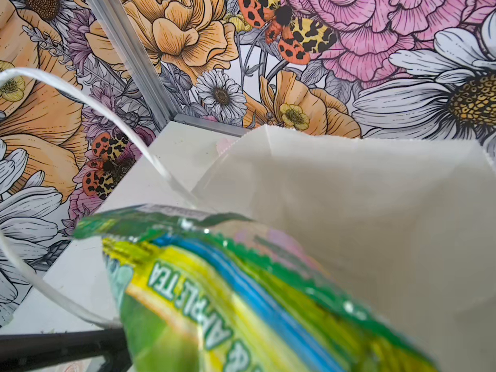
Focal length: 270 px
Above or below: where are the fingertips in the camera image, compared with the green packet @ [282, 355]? above
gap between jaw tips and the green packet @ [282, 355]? approx 3.3 centimetres
